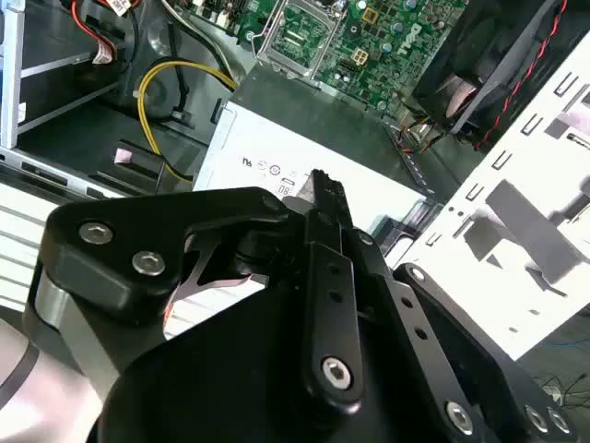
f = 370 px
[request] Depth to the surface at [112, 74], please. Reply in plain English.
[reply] The depth of the surface at [112, 74] is 312 mm.
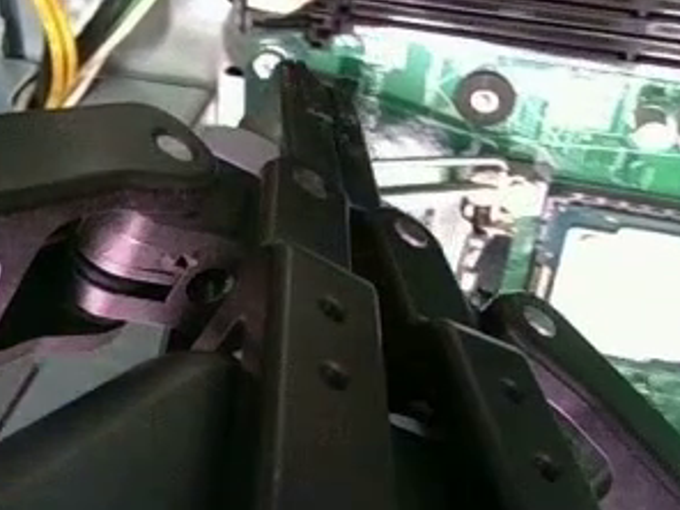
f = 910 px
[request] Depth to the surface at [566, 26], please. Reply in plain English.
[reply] The depth of the surface at [566, 26] is 165 mm.
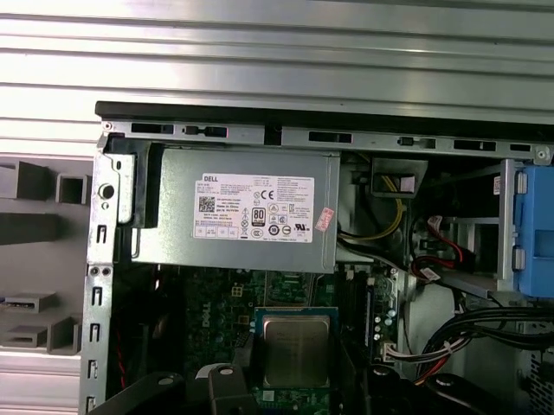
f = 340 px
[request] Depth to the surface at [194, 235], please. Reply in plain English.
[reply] The depth of the surface at [194, 235] is 222 mm.
